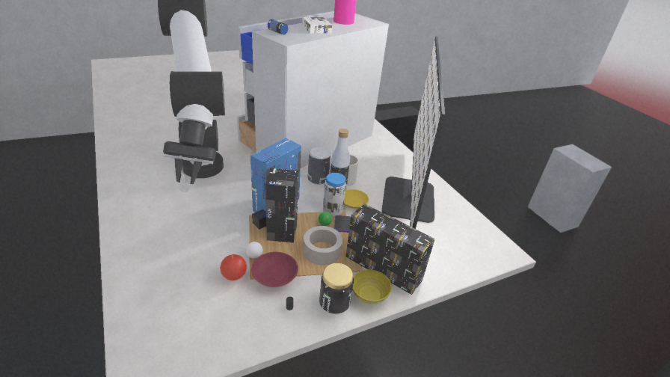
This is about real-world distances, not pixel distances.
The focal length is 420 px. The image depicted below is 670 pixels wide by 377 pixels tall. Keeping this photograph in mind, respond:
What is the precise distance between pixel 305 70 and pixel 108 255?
2.525ft

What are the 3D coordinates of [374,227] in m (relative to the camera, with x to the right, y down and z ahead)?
(0.098, 0.096, 1.050)

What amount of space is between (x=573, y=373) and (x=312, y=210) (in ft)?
4.996

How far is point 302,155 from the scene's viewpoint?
1.489 m

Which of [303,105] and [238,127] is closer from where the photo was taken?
[303,105]

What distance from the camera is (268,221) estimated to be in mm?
1155

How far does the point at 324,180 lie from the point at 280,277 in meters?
0.451

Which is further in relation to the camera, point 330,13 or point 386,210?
point 330,13

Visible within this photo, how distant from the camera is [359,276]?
108.2 centimetres

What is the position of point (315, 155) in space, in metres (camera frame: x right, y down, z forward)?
(-0.065, -0.107, 1.384)

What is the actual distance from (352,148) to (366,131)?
107mm

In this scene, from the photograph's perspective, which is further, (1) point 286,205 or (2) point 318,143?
(2) point 318,143

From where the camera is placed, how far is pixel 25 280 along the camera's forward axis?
6.868 feet

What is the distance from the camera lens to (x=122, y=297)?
1004mm

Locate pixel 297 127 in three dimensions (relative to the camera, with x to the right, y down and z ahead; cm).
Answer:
(-12.6, -20.4, 140.2)

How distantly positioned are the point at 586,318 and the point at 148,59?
105.87 inches

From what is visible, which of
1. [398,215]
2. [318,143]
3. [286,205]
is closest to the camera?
[286,205]

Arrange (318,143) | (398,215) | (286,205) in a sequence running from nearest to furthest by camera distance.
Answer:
(286,205) < (398,215) < (318,143)

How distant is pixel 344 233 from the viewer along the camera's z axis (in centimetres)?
125.0

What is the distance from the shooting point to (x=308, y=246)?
1.123 meters

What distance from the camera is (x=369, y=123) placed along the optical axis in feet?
5.583

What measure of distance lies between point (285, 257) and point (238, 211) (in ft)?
0.868

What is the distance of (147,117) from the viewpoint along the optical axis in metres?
1.733
